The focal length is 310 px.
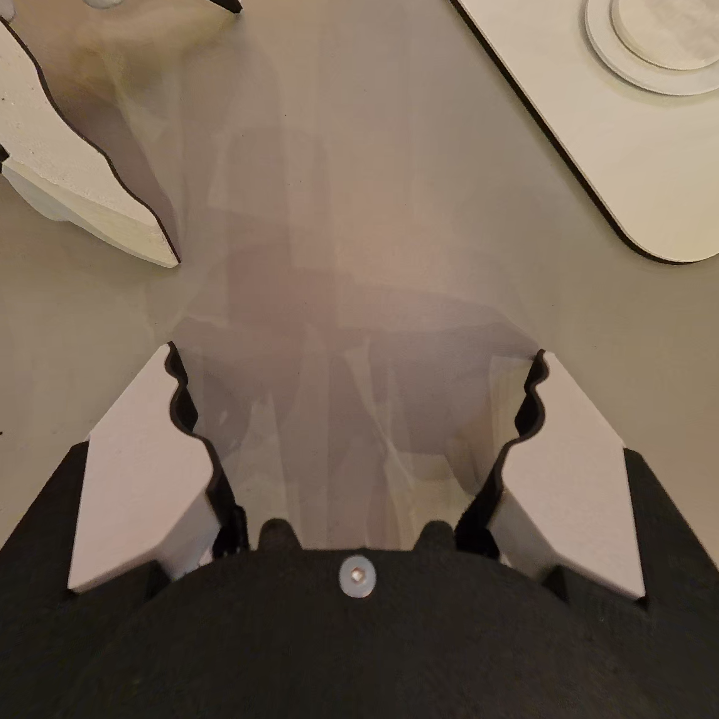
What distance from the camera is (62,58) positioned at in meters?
0.164

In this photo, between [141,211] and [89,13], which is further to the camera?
[89,13]

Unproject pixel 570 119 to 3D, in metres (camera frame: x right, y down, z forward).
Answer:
(0.106, -0.120, 0.158)

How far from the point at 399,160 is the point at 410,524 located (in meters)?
0.171

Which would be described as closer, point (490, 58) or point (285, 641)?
point (285, 641)

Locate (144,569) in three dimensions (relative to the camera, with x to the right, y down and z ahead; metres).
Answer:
(-0.037, 0.036, 0.053)

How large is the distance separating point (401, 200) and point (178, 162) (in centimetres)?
11.3

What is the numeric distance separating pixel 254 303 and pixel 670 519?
149 mm

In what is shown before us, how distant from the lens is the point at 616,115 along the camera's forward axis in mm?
159

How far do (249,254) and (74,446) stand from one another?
0.103 metres

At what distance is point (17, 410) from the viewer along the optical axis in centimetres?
13.3

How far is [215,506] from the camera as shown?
0.219 ft

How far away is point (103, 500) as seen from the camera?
0.063 m

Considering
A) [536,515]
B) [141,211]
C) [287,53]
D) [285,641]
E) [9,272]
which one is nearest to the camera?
[285,641]

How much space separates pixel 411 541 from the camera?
0.416 ft

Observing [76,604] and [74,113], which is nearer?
[76,604]

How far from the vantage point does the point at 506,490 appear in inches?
2.65

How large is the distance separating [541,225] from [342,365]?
118 millimetres

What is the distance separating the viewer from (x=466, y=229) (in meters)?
0.152

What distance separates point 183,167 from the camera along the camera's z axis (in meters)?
0.155

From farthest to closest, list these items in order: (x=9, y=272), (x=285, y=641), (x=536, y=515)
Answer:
(x=9, y=272) > (x=536, y=515) > (x=285, y=641)

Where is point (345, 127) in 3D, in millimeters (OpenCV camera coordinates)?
(-7, -119, 160)

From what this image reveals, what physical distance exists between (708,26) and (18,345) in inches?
14.48
